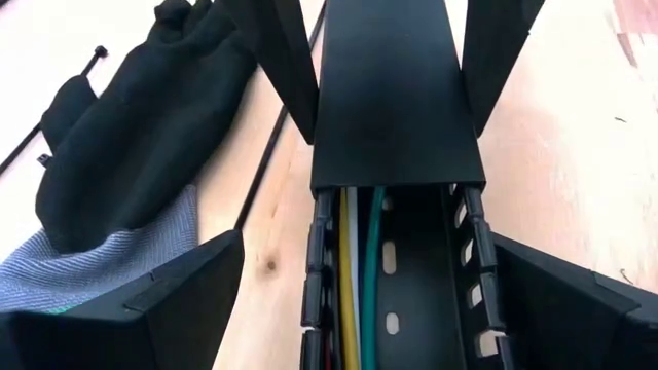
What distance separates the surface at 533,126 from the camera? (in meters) 0.155 meters
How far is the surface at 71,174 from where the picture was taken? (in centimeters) 14.7 centimeters
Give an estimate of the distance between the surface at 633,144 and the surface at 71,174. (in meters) 0.249 meters
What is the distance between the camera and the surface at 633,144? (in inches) 5.7 inches
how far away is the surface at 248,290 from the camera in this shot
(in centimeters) 13.4 centimeters
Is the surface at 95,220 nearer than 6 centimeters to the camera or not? nope
